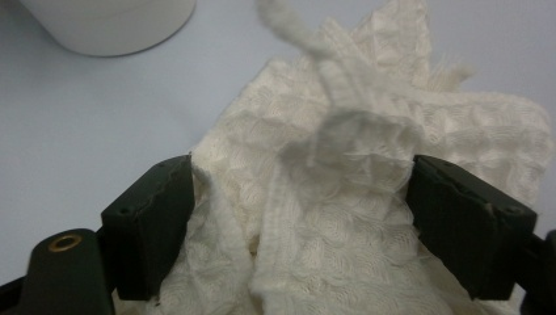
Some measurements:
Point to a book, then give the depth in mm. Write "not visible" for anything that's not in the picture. not visible
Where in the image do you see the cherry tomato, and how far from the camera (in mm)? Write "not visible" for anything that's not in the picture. not visible
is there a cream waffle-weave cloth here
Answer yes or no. Yes
